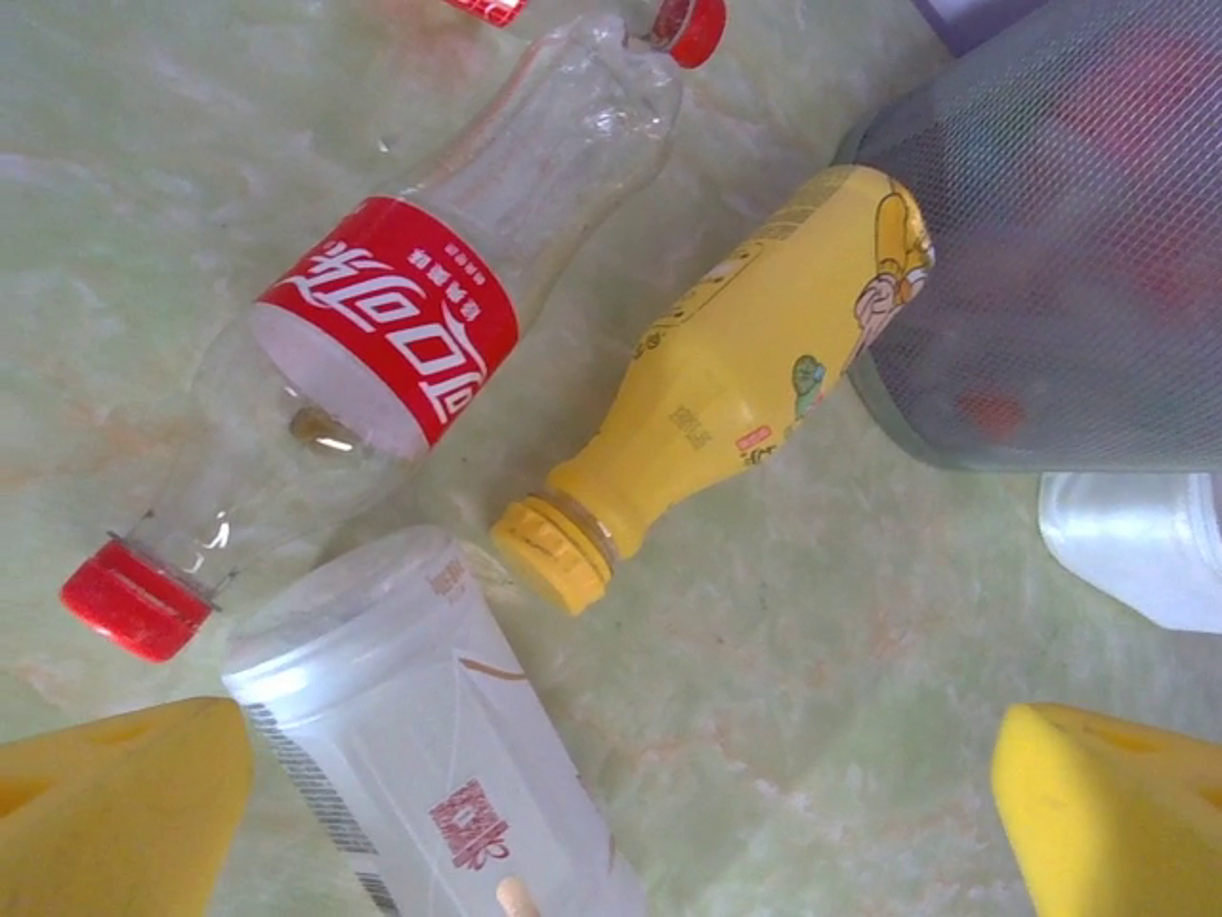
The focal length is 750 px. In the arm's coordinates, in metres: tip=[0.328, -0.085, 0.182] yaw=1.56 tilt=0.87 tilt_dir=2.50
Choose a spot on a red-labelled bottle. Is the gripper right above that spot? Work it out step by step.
Red-labelled bottle: pixel (382, 325)
Spot straight below the gripper: (378, 633)
Offset right in the image ≈ -0.002 m
Offset up in the image ≈ 0.076 m
Image right, in the arm's axes = (cos(yaw), sin(yaw)) = (cos(1.56), sin(1.56)) = (0.011, 1.000)
Image up, in the arm's axes = (-sin(yaw), cos(yaw)) = (-1.000, 0.011)
Move = offset right · image right + offset up · image up = -0.002 · (0.011, 1.000) + 0.076 · (-1.000, 0.011) = (-0.076, -0.001) m
New position = tip + move = (0.328, -0.085) + (-0.076, -0.001) = (0.252, -0.086) m
Distance to move = √((-0.076)² + (-0.001)²) = 0.076 m
Lined up (within 0.02 m)? 0.076 ≥ 0.02, so no
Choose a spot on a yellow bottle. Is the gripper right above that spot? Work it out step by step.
Yellow bottle: pixel (736, 373)
Spot straight below the gripper: (378, 633)
Offset right in the image ≈ 0.118 m
Offset up in the image ≈ 0.082 m
Image right, in the arm's axes = (cos(yaw), sin(yaw)) = (cos(1.56), sin(1.56)) = (0.011, 1.000)
Image up, in the arm's axes = (-sin(yaw), cos(yaw)) = (-1.000, 0.011)
Move = offset right · image right + offset up · image up = 0.118 · (0.011, 1.000) + 0.082 · (-1.000, 0.011) = (-0.081, 0.119) m
New position = tip + move = (0.328, -0.085) + (-0.081, 0.119) = (0.247, 0.034) m
Distance to move = √((-0.081)² + 0.119²) = 0.144 m
Lined up (within 0.02 m)? 0.144 ≥ 0.02, so no
